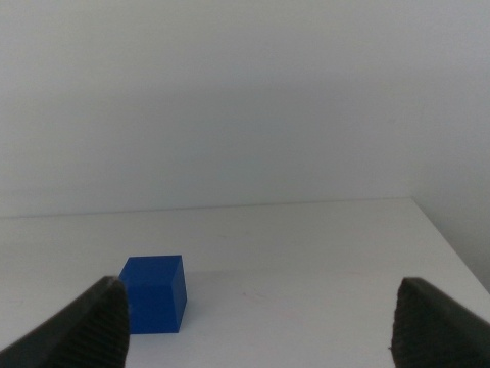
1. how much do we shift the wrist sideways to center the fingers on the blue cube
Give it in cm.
left 7.6
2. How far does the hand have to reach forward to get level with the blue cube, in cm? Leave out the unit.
23.7
